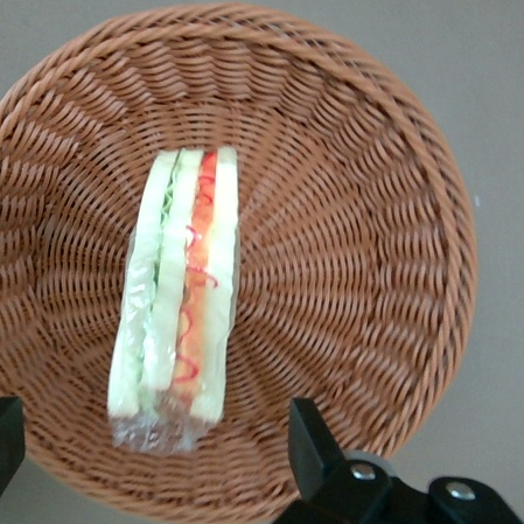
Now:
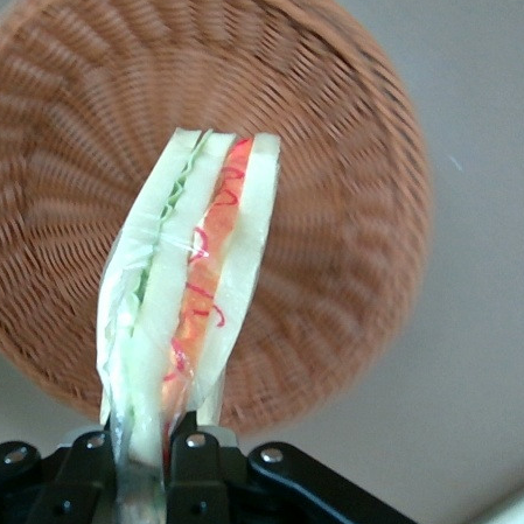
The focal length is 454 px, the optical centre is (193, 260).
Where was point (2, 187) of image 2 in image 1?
[13, 260]
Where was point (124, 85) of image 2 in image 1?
[140, 143]
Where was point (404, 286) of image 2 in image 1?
[458, 326]
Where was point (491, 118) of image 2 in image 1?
[505, 152]
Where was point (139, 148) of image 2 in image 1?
hidden
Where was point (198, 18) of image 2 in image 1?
[219, 73]
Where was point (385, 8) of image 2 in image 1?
[394, 56]
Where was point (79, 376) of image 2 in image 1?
[108, 462]
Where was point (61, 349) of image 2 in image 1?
[85, 433]
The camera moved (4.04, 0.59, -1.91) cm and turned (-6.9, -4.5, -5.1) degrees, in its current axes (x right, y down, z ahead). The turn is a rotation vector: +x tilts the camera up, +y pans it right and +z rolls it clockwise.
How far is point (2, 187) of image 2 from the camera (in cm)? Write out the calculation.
Match in image 1: (13, 260)
Lens distortion: small
Without the rotation = (13, 260) rotated by (6.9, 4.5, 5.1) degrees = (55, 192)
Parallax in x = 55 − 2 = 53 px
Pixels from centre = 55 − 193 = -138 px
Depth = (focal length × move right − pixels from centre × move ahead) ÷ parallax = (454 × 4.04 − (-138) × (-1.91)) ÷ 53 = (1834.16 − 263.58) ÷ 53 = 1570.58 ÷ 53 = 29.6 cm
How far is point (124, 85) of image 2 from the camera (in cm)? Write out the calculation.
Match in image 1: (140, 143)
Lens distortion: small
Without the rotation = (140, 143) rotated by (6.9, 4.5, 5.1) degrees = (188, 81)
Parallax in x = 188 − 124 = 64 px
Pixels from centre = 188 − 193 = -5 px
Depth = (focal length × move right − pixels from centre × move ahead) ÷ parallax = (454 × 4.04 − (-5) × (-1.91)) ÷ 64 = (1834.16 − 9.55) ÷ 64 = 1824.61 ÷ 64 = 28.5 cm
